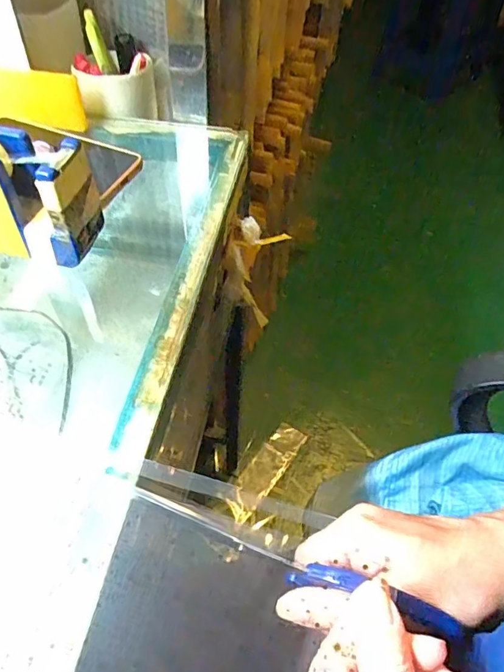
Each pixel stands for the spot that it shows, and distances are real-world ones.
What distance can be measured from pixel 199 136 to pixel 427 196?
1187 millimetres

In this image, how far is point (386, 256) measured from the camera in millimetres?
1536

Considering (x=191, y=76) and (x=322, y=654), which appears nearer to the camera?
(x=322, y=654)

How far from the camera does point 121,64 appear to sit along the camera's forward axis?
544mm

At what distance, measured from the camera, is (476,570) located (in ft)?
0.759

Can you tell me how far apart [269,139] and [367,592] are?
0.994 meters

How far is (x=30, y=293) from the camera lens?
0.547 meters

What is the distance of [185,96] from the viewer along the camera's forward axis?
495 millimetres

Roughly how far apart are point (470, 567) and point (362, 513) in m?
0.055

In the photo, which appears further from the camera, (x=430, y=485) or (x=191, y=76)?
(x=430, y=485)

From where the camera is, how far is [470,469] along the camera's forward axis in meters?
0.515

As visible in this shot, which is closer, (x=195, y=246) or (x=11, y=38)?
(x=195, y=246)

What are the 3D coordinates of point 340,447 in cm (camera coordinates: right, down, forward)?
(20.4, 26.0, 112.3)

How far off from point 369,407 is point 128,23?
3.171 feet

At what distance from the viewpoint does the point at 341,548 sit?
0.813 ft

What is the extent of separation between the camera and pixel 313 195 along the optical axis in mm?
1494

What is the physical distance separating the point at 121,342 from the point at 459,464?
0.387 metres

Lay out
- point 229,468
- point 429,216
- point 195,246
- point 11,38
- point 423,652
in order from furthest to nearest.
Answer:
1. point 429,216
2. point 229,468
3. point 11,38
4. point 195,246
5. point 423,652

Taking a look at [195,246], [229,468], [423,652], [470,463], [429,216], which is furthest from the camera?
[429,216]

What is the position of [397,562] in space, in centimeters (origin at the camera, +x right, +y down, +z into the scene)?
(7.0, 10.9, 23.2)

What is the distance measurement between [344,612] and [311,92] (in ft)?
4.260

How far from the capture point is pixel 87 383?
50.0 centimetres

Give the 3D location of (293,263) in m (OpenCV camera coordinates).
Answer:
(0.108, -0.192, 1.322)
